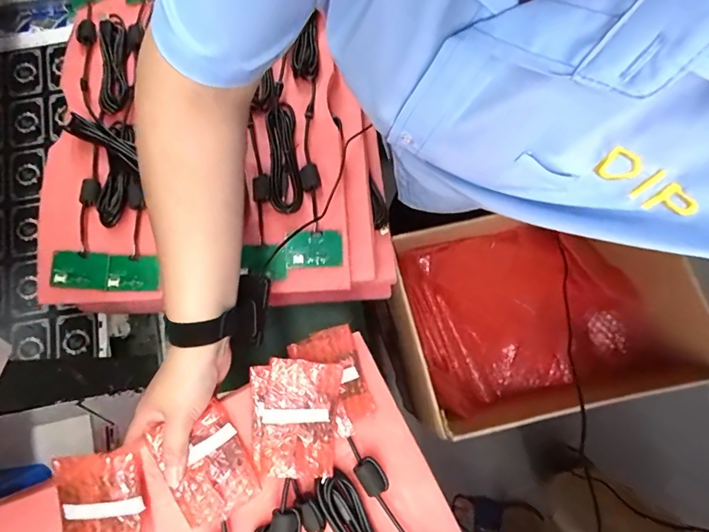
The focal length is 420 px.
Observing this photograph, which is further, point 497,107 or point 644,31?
point 497,107

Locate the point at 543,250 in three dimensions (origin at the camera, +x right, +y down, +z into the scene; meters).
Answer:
(0.323, -0.026, 0.772)

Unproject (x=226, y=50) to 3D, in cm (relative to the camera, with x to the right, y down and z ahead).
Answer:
(-8.7, -14.5, 27.8)

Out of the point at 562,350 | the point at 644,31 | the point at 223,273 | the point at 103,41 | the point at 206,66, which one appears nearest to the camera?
the point at 644,31

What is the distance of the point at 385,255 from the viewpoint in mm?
596

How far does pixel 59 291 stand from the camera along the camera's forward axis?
19.44 inches

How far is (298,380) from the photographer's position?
15.57 inches

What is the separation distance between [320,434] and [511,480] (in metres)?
0.992

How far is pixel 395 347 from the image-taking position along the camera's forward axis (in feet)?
2.433

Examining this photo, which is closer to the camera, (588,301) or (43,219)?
(43,219)

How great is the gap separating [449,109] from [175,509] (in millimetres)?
397

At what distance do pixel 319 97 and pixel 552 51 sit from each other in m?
0.428

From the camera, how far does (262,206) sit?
535 mm

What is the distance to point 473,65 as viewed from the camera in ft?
0.770

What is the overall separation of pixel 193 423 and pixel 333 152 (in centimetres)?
35.9

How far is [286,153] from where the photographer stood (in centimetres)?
53.7

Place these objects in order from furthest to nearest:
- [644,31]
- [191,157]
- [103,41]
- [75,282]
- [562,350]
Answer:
[562,350], [103,41], [75,282], [191,157], [644,31]

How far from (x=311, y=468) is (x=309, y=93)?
45.5 centimetres

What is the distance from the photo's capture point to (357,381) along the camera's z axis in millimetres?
441

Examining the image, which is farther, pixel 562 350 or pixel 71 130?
pixel 562 350

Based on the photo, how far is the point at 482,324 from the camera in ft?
2.553

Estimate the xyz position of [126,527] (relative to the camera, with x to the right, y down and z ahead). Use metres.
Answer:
(-0.193, 0.220, 0.340)

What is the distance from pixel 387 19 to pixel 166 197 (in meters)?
0.202
